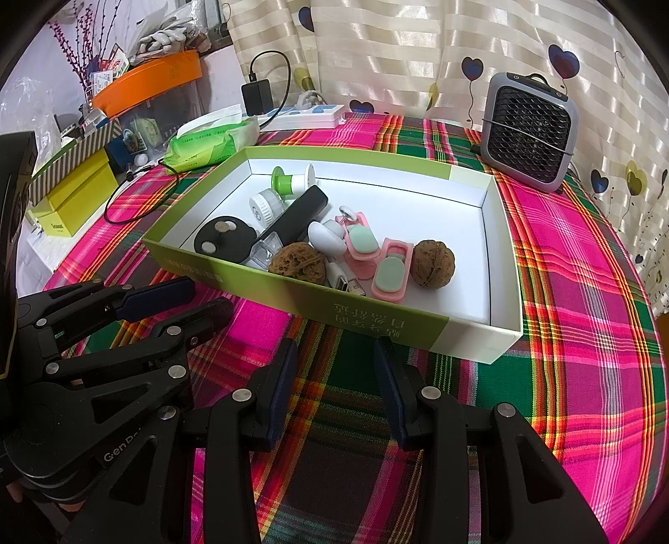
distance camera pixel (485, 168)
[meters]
about 0.255 m

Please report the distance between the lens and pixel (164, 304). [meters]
about 0.134 m

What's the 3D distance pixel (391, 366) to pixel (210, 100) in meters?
about 0.676 m

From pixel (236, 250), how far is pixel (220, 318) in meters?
about 0.051 m

